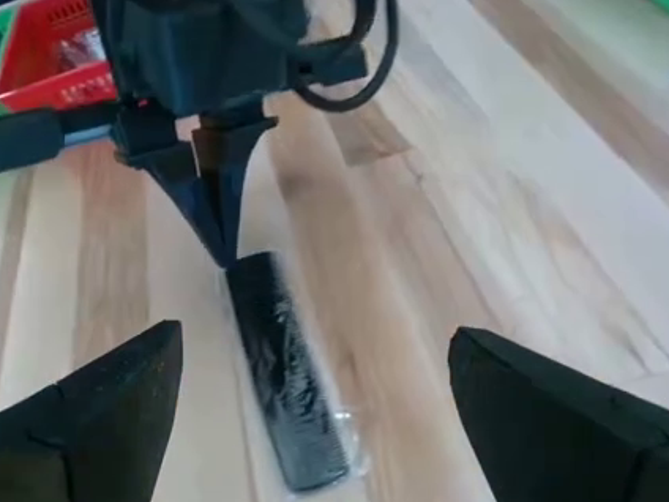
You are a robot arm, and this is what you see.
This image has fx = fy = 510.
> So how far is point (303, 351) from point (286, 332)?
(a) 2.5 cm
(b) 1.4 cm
(b) 1.4 cm
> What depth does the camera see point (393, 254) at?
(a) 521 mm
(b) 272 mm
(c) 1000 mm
(b) 272 mm
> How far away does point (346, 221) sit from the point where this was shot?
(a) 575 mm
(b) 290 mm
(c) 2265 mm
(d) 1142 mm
(b) 290 mm
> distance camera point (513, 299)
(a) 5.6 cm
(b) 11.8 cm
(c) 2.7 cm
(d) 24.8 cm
(d) 24.8 cm
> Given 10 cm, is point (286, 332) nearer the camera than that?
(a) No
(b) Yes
(a) No
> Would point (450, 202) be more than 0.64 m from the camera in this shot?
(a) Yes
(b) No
(b) No
